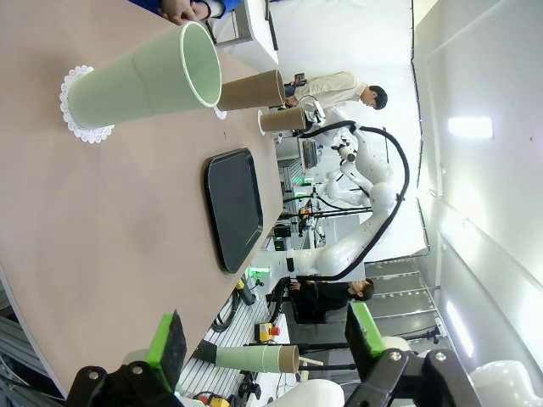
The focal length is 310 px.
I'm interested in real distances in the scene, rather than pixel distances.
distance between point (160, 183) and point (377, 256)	148.3 inches
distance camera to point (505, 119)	76.8 inches
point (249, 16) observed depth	46.2 inches
